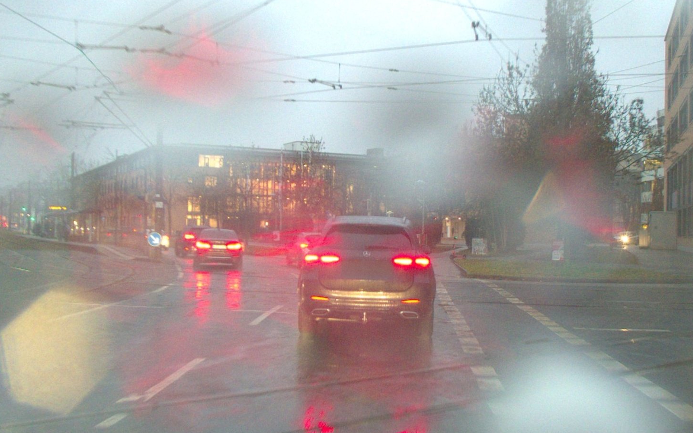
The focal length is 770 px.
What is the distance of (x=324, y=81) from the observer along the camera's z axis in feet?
75.3

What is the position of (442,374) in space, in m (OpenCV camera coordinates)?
(1.18, 1.86, 9.42)

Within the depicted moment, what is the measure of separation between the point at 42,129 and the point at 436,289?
3178cm

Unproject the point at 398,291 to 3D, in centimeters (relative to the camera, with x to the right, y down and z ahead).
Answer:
(65, 89, 954)

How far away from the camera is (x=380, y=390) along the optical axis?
9.35 meters

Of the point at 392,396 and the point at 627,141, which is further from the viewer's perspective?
the point at 627,141

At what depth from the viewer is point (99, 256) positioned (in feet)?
113

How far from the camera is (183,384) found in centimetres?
738

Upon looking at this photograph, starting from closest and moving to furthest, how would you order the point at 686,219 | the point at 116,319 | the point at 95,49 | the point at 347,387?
the point at 347,387 < the point at 95,49 < the point at 116,319 < the point at 686,219

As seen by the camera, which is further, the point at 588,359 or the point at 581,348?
the point at 581,348

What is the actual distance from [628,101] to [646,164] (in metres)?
2.64

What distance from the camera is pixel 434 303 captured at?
375 inches

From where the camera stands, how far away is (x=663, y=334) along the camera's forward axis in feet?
35.6

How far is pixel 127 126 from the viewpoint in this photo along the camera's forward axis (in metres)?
34.8

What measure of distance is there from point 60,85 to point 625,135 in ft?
64.1

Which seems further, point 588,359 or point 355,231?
point 355,231

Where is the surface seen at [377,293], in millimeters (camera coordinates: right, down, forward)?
(382, 916, 9530)

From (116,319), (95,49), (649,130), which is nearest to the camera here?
(95,49)

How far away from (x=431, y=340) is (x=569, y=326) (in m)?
3.28

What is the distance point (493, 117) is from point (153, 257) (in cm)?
1621

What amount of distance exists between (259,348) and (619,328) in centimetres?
567

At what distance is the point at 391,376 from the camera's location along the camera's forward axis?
940 centimetres

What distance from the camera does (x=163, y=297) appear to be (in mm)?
35040
